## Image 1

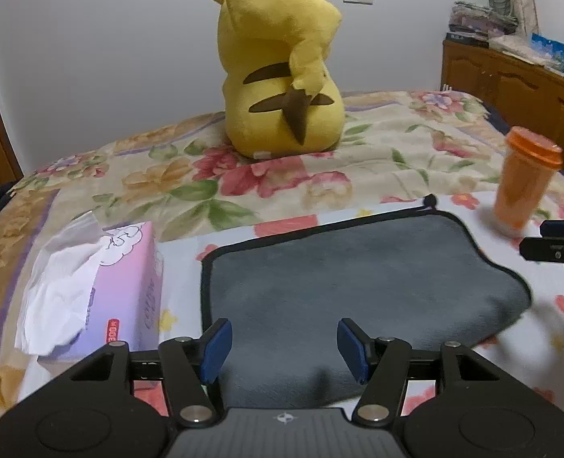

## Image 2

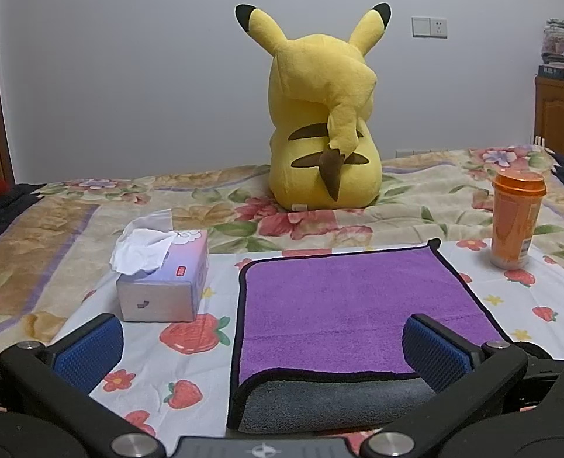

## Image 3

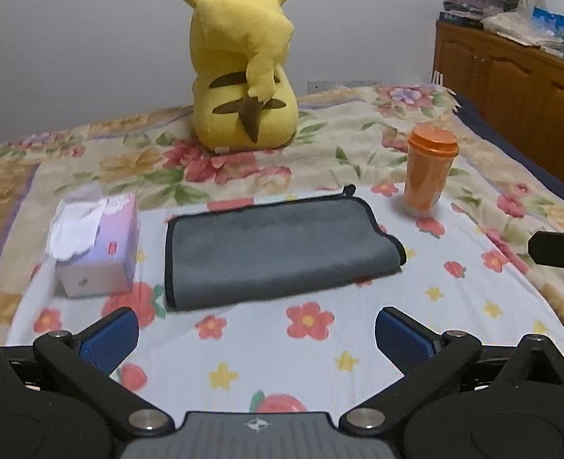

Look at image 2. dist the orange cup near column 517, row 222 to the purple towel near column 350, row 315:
272 mm
